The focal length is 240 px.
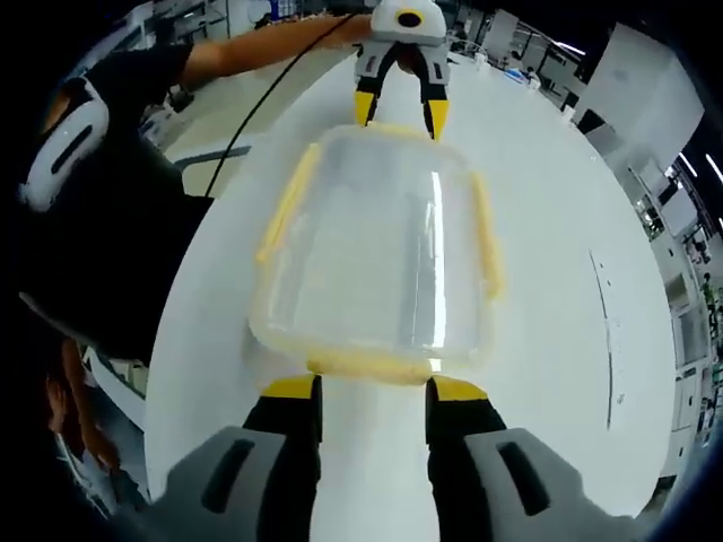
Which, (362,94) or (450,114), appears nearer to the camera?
(362,94)

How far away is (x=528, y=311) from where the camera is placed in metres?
0.220

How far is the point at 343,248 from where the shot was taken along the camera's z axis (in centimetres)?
22.5

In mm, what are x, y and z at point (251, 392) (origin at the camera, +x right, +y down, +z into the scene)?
(-100, 95, 158)

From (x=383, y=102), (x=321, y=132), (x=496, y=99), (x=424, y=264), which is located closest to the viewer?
(x=424, y=264)

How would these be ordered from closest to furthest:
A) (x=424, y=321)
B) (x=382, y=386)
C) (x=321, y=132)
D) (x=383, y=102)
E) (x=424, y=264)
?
(x=382, y=386) < (x=424, y=321) < (x=424, y=264) < (x=321, y=132) < (x=383, y=102)

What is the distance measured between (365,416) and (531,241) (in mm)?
286

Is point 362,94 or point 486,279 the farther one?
point 362,94

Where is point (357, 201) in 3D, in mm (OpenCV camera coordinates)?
(-18, -80, 252)

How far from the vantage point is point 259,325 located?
11.2 cm

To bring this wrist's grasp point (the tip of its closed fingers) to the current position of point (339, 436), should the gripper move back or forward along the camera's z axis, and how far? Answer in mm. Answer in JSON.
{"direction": "forward", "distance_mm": 25}

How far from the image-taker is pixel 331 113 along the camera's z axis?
344 mm

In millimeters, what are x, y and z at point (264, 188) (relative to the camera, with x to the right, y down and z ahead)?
(-130, -104, 250)

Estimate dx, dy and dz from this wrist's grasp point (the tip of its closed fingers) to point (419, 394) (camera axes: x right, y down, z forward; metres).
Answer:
(0.026, 0.042, 0.047)

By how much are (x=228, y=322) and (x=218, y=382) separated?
5.5cm

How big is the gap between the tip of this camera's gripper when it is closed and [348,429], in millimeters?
77

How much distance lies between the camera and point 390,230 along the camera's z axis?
240 mm

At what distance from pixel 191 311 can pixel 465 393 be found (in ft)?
0.763

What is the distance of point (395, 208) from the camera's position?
0.255m

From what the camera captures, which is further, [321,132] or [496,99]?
[496,99]

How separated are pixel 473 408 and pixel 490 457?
1.11 inches

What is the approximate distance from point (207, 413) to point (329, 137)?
0.270 metres

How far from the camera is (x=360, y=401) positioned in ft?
0.549

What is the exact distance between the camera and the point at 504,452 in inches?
1.87

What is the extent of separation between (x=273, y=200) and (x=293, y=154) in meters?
0.090

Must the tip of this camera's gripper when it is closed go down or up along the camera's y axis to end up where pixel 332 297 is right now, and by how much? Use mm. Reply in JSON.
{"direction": "up", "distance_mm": 36}

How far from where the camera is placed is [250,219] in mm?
228
